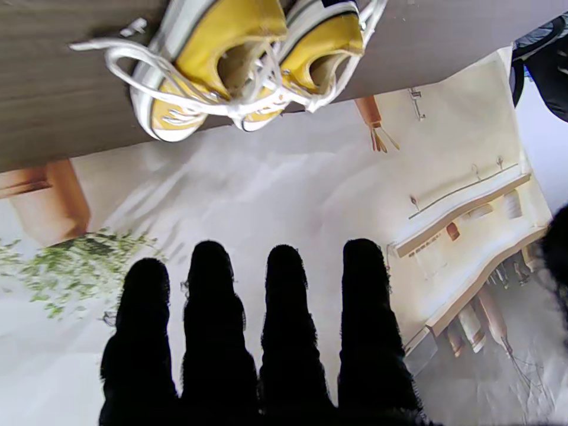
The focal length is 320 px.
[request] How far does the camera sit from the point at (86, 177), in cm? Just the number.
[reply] 43.2
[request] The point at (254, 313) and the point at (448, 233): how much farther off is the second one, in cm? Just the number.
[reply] 28.1
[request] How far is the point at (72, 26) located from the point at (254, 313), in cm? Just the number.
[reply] 45.7
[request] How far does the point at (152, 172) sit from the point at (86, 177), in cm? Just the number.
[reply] 9.4
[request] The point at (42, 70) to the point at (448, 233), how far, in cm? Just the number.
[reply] 85.0
